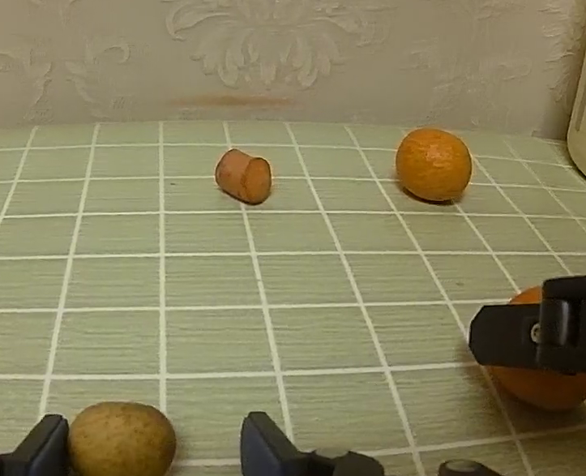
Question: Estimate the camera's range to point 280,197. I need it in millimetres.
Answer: roughly 293 millimetres

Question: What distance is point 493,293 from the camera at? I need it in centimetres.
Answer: roughly 24.6 centimetres

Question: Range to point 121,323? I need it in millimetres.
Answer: roughly 203 millimetres

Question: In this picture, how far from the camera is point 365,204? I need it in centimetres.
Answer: roughly 29.6 centimetres

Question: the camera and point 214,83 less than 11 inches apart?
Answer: no

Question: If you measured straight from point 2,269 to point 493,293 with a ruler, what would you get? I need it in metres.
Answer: roughly 0.203 metres

